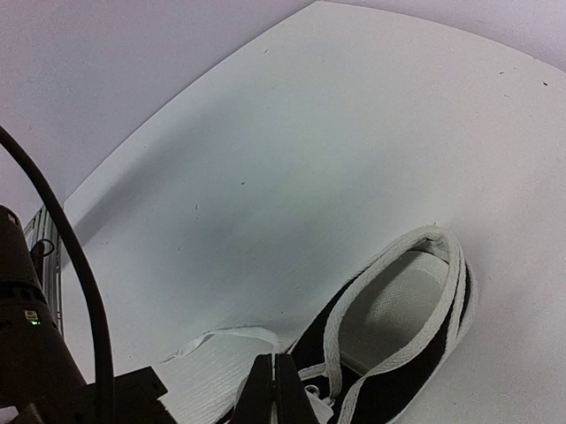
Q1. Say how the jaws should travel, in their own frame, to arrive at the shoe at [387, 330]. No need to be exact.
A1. The gripper should go 7 centimetres to the right, 5 centimetres down and 5 centimetres forward.

